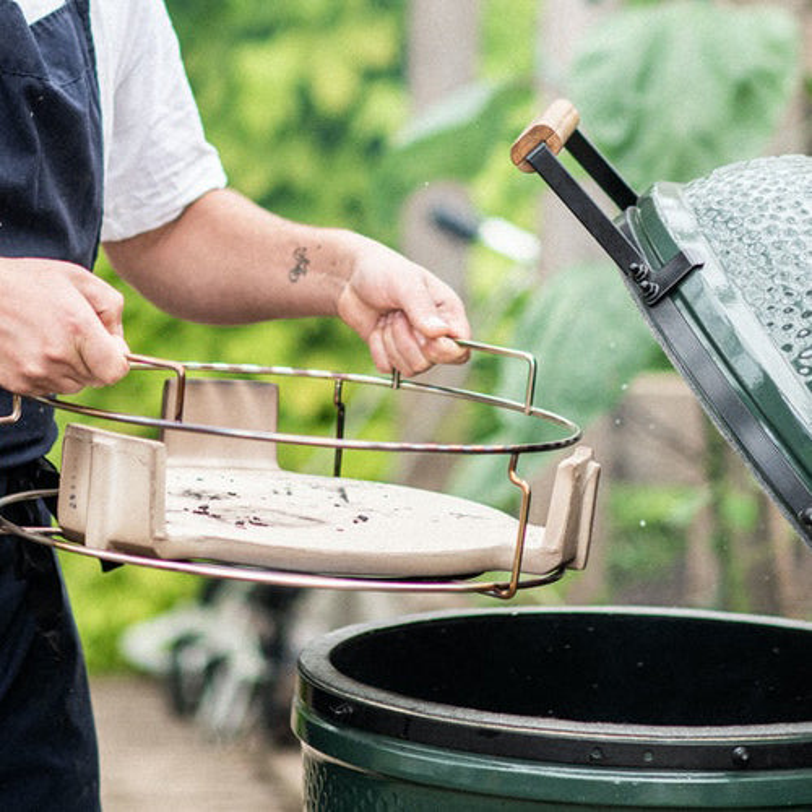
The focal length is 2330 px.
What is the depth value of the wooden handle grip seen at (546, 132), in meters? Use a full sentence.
Along the camera's viewing axis, the wooden handle grip seen at (546, 132) is 1.822 m out.
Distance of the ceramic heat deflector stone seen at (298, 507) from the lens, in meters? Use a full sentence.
The ceramic heat deflector stone seen at (298, 507) appears at a camera distance of 1.905 m.
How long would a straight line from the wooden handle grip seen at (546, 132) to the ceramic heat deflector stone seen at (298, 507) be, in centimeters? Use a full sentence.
distance from the wooden handle grip seen at (546, 132) to the ceramic heat deflector stone seen at (298, 507) is roughly 36.6 cm
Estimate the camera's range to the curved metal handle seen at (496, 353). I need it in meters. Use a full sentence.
Looking through the camera, the curved metal handle seen at (496, 353) is about 2.000 m away.
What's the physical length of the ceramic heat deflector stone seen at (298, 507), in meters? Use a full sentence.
End to end, the ceramic heat deflector stone seen at (298, 507) spans about 0.405 m.
